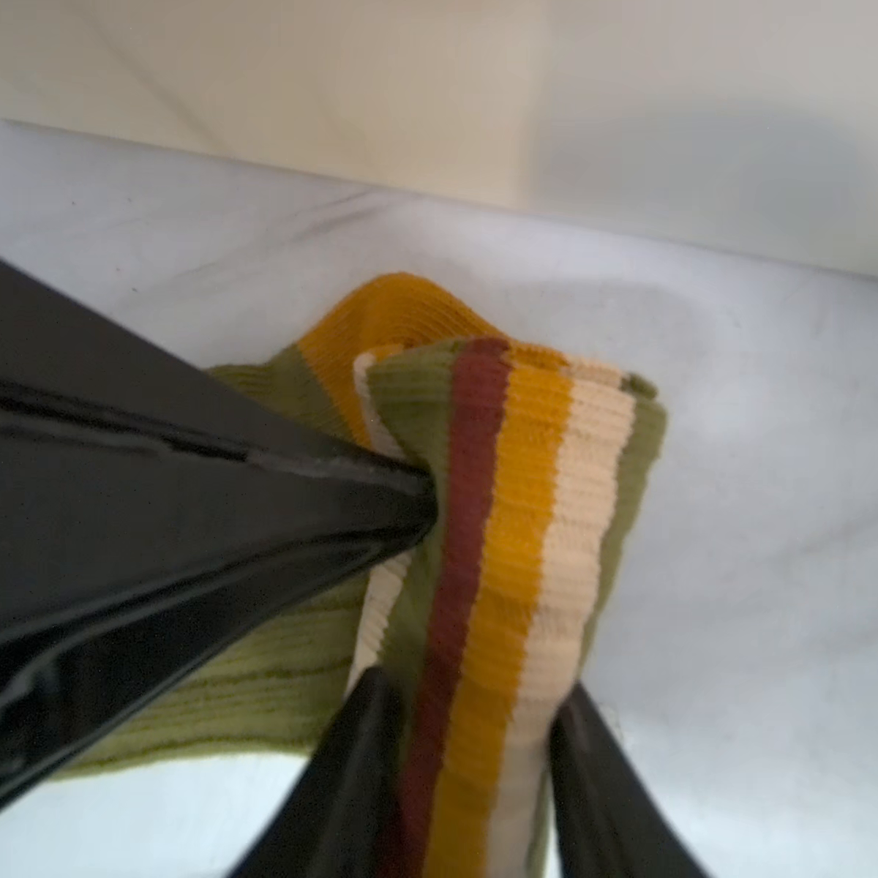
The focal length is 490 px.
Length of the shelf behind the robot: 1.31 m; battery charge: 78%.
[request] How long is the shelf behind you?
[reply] The shelf behind me is 1.31 m long.
[request] What does the arm have to do, in the gripper's frame, to bring its fingertips to the black wedge located at (x=421, y=498)?
[reply] left 0.007 m, up 0.033 m and forward 0.015 m
[request] How far is the striped cuff located at (x=531, y=494) from me, looking through this camera?
[reply] approximately 0.075 m
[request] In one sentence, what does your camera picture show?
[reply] It shows dark gripper fingers around ribbed, multicoloured striped fabric on a pale, grey-streaked surface.
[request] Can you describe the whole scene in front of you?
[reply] My dark gripper fingers are around a piece of ribbed, striped fabric in green, maroon, orange and cream. More green and orange fabric lies beneath and to the left of it on a pale surface with faint grey streaks. A plain beige surface runs across the top of the view.
[request] How much should the hand move in the plane perpendicular to the gripper's axis to point right at the striped cuff located at (x=531, y=494)?
[reply] right 0.011 m and up 0.044 m
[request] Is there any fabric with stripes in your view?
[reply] Yes, there is striped fabric in view.
